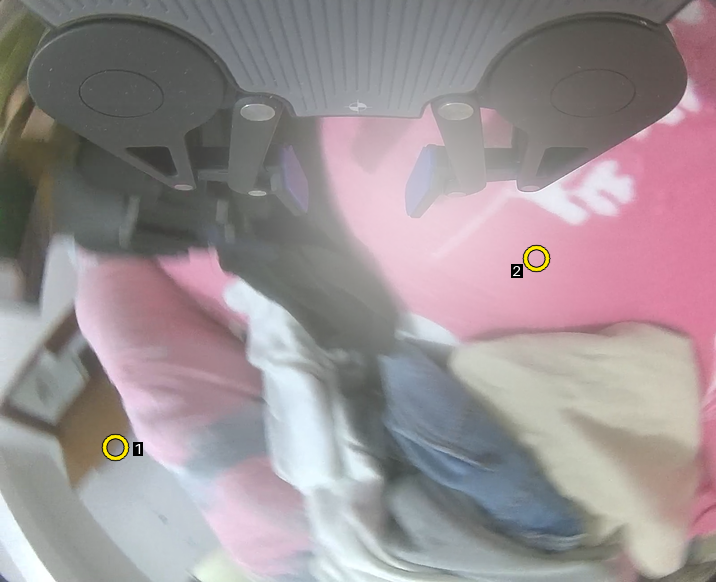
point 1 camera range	164.4 centimetres
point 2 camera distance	14.8 centimetres
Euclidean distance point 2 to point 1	253.3 centimetres
